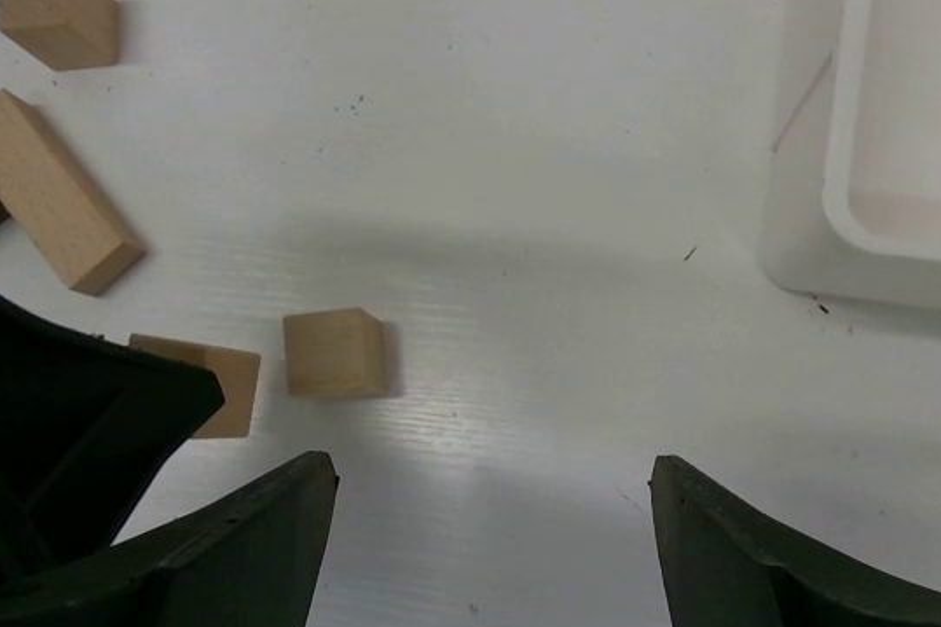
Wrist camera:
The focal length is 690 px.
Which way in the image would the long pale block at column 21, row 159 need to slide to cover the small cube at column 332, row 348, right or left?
right

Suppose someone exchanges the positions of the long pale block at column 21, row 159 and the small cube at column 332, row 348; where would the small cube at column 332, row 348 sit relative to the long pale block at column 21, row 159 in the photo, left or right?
left

